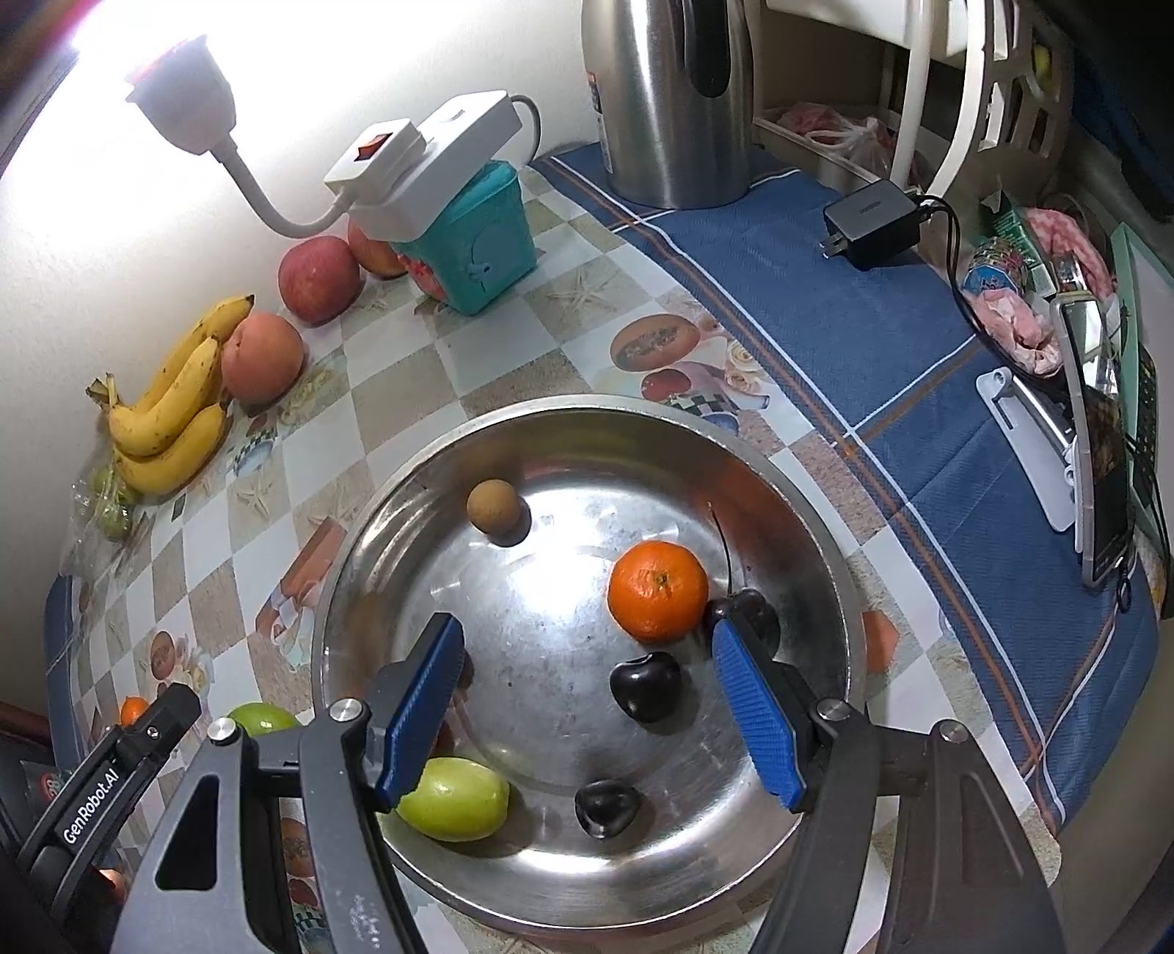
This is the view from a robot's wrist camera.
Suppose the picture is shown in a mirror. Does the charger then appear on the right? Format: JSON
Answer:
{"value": "no"}
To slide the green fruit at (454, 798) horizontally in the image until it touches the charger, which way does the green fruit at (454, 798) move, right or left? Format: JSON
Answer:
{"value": "right"}
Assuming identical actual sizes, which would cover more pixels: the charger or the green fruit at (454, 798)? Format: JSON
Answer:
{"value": "the green fruit"}
